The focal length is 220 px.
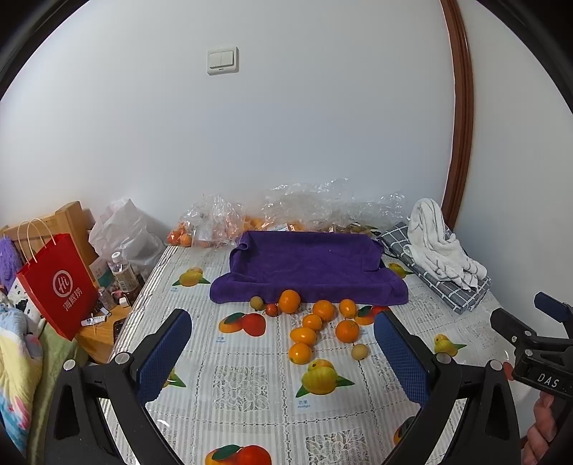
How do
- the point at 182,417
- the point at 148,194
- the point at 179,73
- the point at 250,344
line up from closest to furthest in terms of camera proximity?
1. the point at 182,417
2. the point at 250,344
3. the point at 179,73
4. the point at 148,194

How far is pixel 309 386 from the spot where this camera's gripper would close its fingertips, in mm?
215

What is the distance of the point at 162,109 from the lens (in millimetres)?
492

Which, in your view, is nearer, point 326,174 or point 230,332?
point 230,332

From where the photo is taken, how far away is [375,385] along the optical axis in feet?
0.851

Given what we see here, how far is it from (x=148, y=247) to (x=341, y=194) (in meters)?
0.609

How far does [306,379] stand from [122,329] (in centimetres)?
34.8

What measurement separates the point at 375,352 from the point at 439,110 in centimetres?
76.8

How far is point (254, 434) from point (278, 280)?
30.7 centimetres

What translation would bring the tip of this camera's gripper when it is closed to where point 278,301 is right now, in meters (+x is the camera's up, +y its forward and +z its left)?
(-0.060, 0.255, 0.008)

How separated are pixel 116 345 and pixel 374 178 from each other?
2.609 ft

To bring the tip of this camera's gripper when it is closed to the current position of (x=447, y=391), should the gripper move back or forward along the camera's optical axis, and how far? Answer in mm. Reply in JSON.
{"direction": "back", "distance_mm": 84}

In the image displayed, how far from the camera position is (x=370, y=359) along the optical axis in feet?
0.993

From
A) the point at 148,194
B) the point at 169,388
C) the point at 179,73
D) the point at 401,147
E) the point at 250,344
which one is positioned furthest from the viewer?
the point at 148,194

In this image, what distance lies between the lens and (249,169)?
61.2 centimetres

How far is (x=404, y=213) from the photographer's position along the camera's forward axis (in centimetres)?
54.1

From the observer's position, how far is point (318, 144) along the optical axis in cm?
57.9

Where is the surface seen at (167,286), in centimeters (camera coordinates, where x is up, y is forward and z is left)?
(-8.5, 43.7, 25.7)

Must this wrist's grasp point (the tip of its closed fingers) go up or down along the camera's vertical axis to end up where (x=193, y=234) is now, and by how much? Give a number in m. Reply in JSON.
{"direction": "up", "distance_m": 0.072}

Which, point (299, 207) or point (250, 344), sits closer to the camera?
point (250, 344)

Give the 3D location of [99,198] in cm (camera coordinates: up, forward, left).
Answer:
(19.2, 61.5, 70.9)

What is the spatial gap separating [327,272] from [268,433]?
1.152 ft

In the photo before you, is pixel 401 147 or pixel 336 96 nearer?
pixel 336 96

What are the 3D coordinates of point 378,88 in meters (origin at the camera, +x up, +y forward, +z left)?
(0.474, 0.483, -0.283)

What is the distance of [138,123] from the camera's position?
19.75 inches

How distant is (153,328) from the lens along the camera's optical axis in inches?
13.30

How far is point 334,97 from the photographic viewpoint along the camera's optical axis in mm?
504
